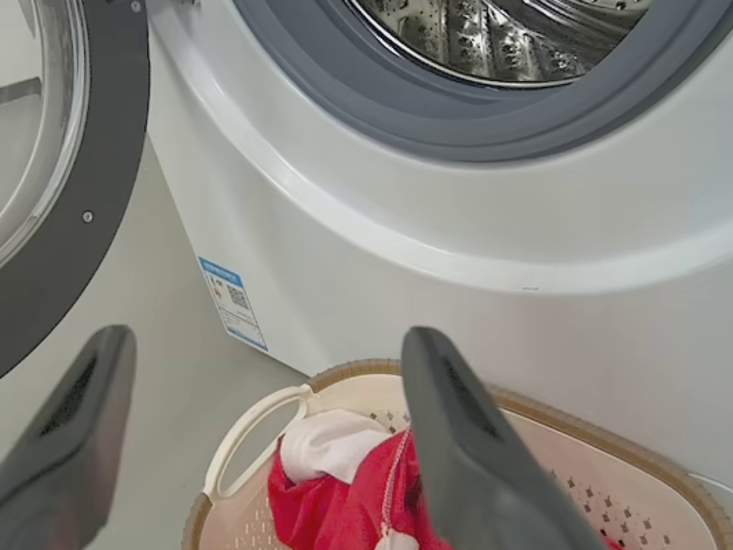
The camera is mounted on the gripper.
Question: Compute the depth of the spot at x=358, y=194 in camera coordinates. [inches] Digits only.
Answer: 19.9

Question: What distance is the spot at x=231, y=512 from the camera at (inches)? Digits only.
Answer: 18.9

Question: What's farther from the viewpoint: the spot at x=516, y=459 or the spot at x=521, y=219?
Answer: spot at x=521, y=219

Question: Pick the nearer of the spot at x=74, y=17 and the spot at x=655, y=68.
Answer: spot at x=655, y=68

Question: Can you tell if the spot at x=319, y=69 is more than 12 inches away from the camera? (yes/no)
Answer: yes

